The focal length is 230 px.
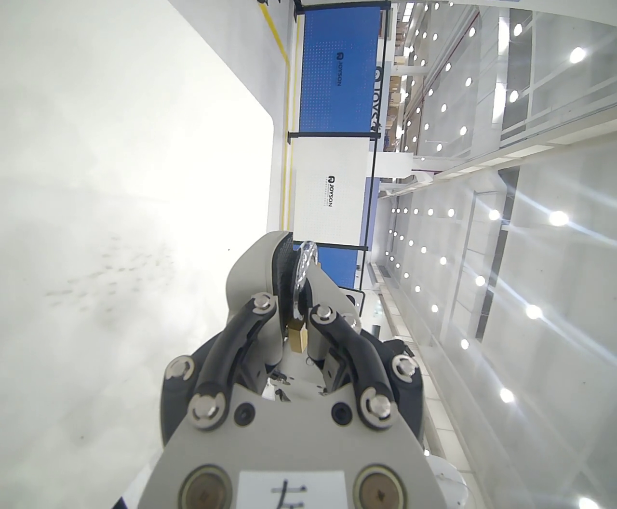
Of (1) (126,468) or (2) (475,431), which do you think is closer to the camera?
(1) (126,468)

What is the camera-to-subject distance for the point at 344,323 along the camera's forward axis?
8.8cm

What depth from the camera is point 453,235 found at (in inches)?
203.34

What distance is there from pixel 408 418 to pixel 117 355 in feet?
0.969

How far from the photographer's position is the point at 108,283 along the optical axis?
220mm

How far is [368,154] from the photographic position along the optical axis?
2.982 meters

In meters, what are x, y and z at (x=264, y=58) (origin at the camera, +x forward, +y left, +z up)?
(2.105, 0.336, 1.866)

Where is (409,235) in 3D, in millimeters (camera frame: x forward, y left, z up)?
(6757, -3243, 555)

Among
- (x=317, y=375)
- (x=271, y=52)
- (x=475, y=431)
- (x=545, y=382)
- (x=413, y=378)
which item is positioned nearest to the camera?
(x=413, y=378)

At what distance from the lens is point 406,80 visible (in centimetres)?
579.2

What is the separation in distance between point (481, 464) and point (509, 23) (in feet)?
25.098

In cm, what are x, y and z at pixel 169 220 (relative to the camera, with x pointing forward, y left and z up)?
(29.2, 16.8, 4.5)

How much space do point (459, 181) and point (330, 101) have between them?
388.6 centimetres

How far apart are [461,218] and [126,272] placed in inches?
239.67

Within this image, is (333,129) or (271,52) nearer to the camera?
(271,52)

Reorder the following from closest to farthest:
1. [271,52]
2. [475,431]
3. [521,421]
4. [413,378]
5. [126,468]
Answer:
[413,378]
[126,468]
[271,52]
[521,421]
[475,431]

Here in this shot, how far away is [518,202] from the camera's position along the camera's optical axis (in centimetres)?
365.4

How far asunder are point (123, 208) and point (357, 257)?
3167 mm

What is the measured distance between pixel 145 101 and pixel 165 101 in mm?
31

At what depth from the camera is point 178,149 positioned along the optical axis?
29.0 centimetres

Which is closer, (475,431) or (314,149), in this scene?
(314,149)

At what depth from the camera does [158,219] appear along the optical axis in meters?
0.273

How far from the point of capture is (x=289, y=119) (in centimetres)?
308.9
